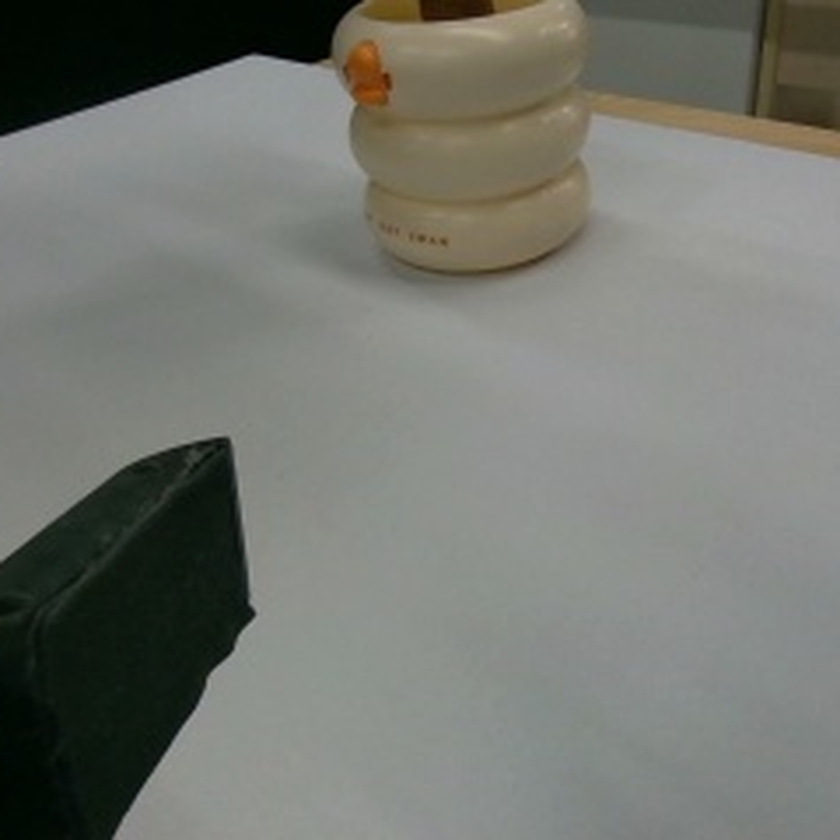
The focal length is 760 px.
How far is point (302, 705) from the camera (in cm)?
17.8
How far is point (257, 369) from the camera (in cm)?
28.6
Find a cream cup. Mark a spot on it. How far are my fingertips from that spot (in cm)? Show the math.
Where the fingertips would meet: pixel (580, 463), depth ≈ 11.2 cm
Cream cup: pixel (474, 134), depth ≈ 28.9 cm
Forward = object depth - fingertip depth = 28.9 - 11.2 = 17.7 cm
Right of the fingertips ≈ -2.6 cm
Down from the fingertips ≈ -11.5 cm
Total distance = √(forward² + right² + down²) = √(17.7² + (-2.6)² + (-11.5)²) = 21.3 cm
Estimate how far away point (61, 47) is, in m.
0.861
